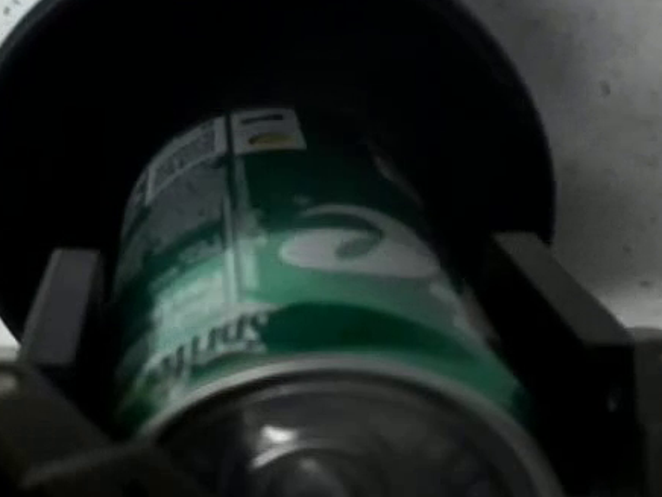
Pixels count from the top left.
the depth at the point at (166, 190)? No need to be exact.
17 cm
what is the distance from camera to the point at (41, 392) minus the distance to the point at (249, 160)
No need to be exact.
-5 cm
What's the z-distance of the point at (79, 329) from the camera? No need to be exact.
14 cm
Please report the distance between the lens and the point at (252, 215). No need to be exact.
15 cm
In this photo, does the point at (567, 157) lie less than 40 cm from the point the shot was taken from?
Yes
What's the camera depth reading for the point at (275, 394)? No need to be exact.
12 cm
